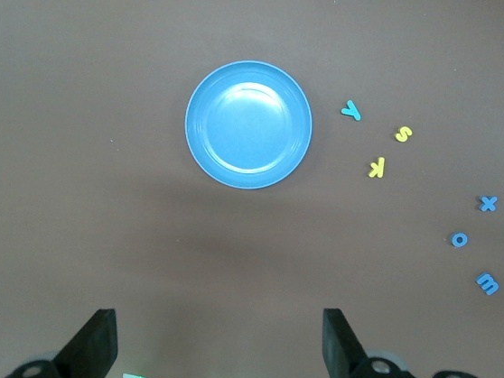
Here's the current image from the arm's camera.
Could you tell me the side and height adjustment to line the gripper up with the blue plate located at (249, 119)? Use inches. 0.8 right; 5.1 up
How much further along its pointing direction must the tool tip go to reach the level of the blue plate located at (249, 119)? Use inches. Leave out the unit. 16.0
